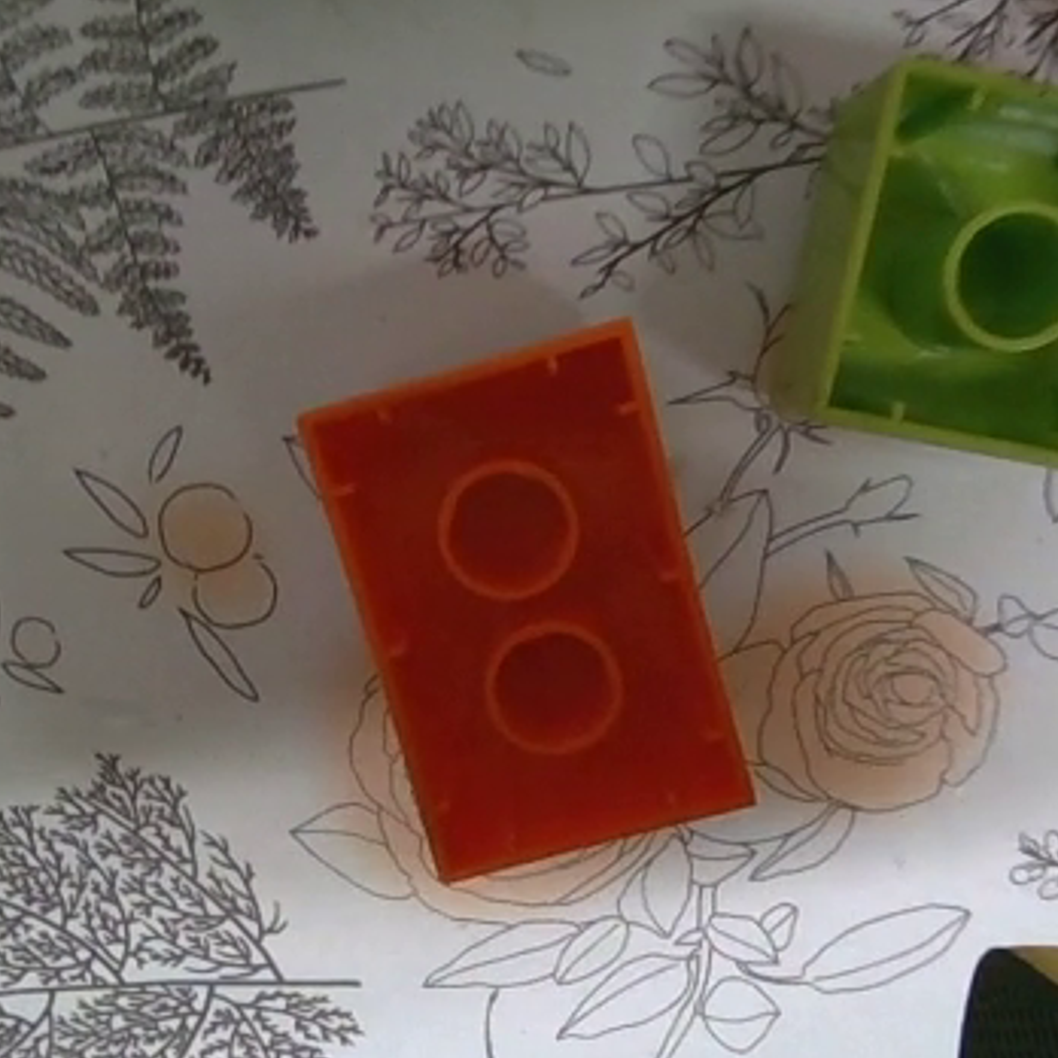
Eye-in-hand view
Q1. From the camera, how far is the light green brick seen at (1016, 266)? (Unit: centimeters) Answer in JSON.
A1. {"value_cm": 11.0}

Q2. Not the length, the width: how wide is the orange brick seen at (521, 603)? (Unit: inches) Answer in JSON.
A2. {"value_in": 1.2}

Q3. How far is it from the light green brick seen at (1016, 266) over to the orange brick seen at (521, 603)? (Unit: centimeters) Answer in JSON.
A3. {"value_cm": 5.6}

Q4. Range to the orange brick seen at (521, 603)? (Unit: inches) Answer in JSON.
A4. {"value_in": 4.5}

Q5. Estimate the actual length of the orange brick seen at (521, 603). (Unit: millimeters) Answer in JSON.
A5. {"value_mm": 48}

